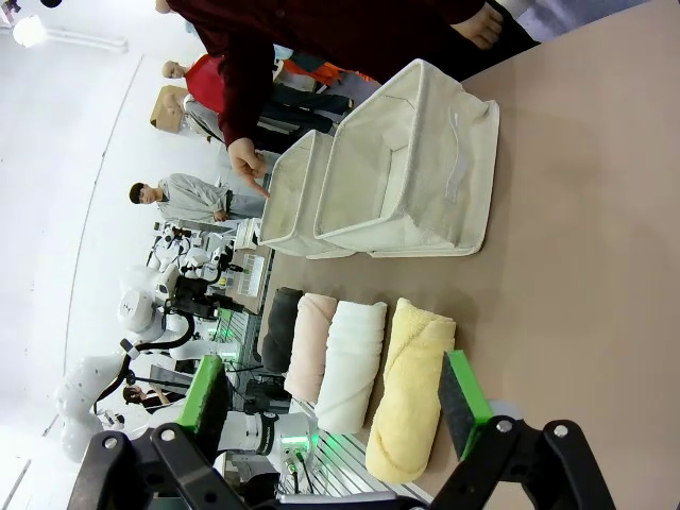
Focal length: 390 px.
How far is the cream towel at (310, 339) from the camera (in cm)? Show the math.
True size ~ 21.0 cm
Endpoints: (299, 398), (319, 295)
Size in pixels = sqrt((319 - 299)**2 + (398 - 295)**2) = 105 px
Distance = focal length * true size / size in pixels = 390 * 21.0 / 105 = 78.0 cm
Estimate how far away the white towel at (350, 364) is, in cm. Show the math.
True size ~ 20.2 cm
Endpoints: (339, 433), (361, 305)
Size in pixels = sqrt((361 - 339)**2 + (433 - 305)**2) = 130 px
Distance = focal length * true size / size in pixels = 390 * 20.2 / 130 = 60.6 cm
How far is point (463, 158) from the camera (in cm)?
45.4
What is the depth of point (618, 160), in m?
0.300
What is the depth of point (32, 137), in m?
3.871
